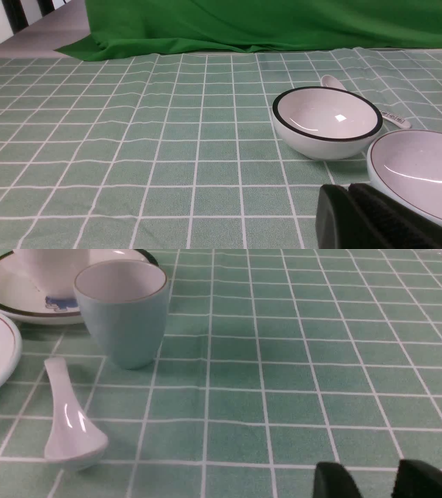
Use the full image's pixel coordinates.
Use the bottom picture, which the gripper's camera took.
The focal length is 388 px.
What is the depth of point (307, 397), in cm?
33.2
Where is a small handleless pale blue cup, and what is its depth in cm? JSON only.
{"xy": [124, 318], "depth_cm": 29.9}
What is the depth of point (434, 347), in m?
0.393
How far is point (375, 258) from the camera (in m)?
0.544
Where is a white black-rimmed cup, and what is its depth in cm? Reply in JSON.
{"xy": [49, 257], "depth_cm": 37.2}
